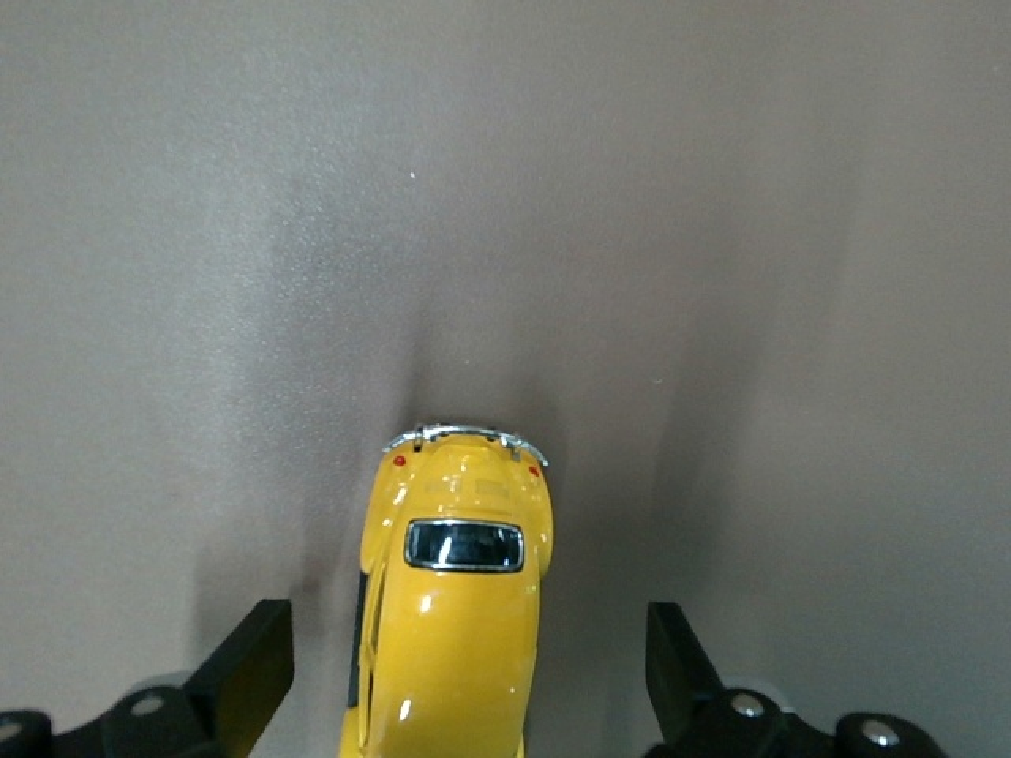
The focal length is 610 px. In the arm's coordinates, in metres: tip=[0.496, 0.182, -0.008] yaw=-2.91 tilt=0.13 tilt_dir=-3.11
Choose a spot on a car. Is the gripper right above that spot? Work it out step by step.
Car: at (468, 676)
Going straight down, the gripper lands at: (471, 617)
Error right in the picture ≈ -0.003 m
Error up in the picture ≈ 0.006 m, ignoring height (the point only appears below the landing spot because of the viewpoint)
Picture right, in the arm's axes = (cos(yaw), sin(yaw)) = (cos(-2.91), sin(-2.91)) = (-0.973, -0.230)
Picture up, in the arm's axes = (-sin(yaw), cos(yaw)) = (0.230, -0.973)
Move = error right × picture right + error up × picture up = -0.003 × (-0.973, -0.230) + 0.006 × (0.230, -0.973) = (0.004, -0.005) m
New position = tip + move = (0.496, 0.182) + (0.004, -0.005) = (0.500, 0.177) m
Length of the move = √(0.004² + (-0.005)²) = 0.006 m
Lined up (within 0.02 m)? 0.006 < 0.02, so yes
